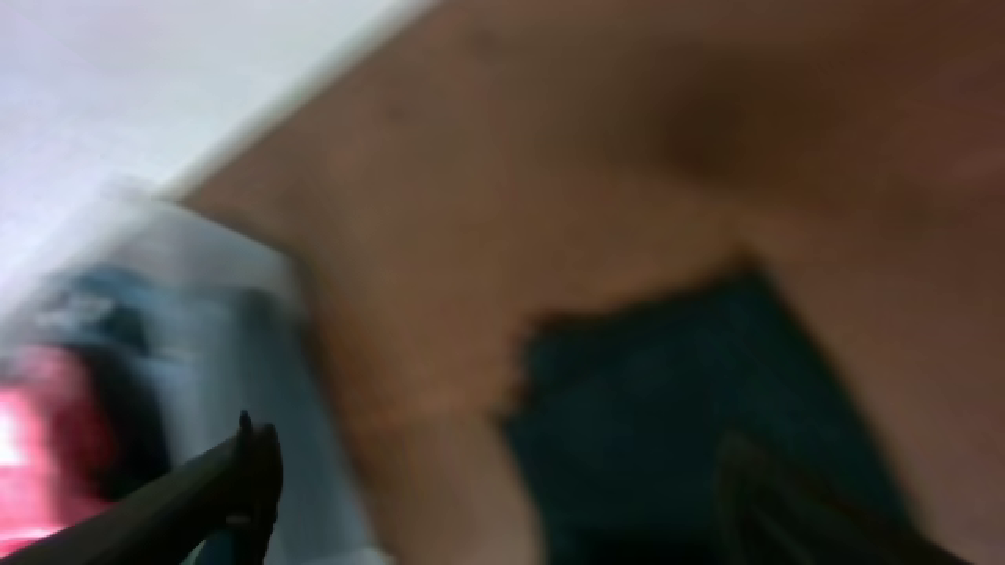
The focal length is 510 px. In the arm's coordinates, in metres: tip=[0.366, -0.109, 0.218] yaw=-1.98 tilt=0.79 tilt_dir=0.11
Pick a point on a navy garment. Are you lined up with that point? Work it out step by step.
Navy garment: pixel (696, 368)
Where the gripper would land if it went straight down: (675, 424)
Gap right in the picture ≈ 0.013 m
Gap up in the picture ≈ 0.032 m
Picture right, in the arm's axes = (cos(yaw), sin(yaw)) = (cos(-1.98), sin(-1.98)) = (-0.398, -0.917)
Picture up, in the arm's axes = (-sin(yaw), cos(yaw)) = (0.917, -0.398)
Move = gap right × picture right + gap up × picture up = 0.013 × (-0.398, -0.917) + 0.032 × (0.917, -0.398) = (0.024, -0.025) m
New position = tip + move = (0.366, -0.109) + (0.024, -0.025) = (0.390, -0.134) m
Length of the move = √(0.024² + (-0.025)²) = 0.035 m
Lined up (within 0.02 m)? 0.035 ≥ 0.02, so no
